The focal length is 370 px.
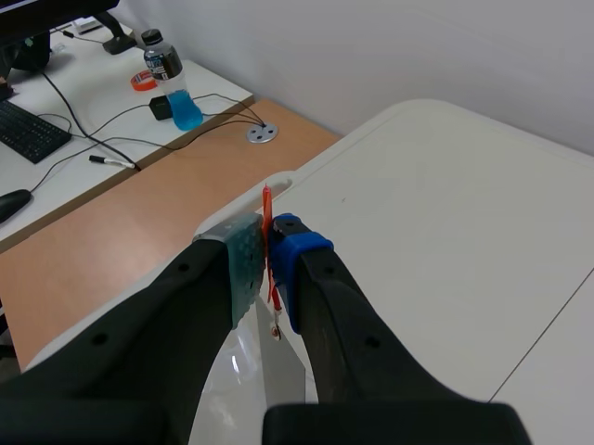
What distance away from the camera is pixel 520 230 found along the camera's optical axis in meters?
0.322

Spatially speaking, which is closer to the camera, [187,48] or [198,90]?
[198,90]

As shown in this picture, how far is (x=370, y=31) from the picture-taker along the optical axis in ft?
1.854

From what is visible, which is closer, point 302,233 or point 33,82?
point 302,233

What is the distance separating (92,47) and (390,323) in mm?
1527

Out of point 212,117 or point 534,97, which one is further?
point 212,117

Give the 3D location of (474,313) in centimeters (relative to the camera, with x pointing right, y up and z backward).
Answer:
(13.5, -7.3, -28.1)

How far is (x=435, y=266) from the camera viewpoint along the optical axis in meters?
0.313

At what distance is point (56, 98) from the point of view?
1101 millimetres

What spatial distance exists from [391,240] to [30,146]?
0.993m

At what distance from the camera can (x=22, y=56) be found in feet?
3.956

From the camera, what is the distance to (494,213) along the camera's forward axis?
338 mm

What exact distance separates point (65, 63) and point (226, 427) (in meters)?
1.466

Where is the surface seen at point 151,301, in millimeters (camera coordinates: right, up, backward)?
(-31, -17, -75)

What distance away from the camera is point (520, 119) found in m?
0.472

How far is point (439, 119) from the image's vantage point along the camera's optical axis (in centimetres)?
43.6

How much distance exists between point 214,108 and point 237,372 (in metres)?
0.780

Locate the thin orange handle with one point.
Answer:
(267, 198)
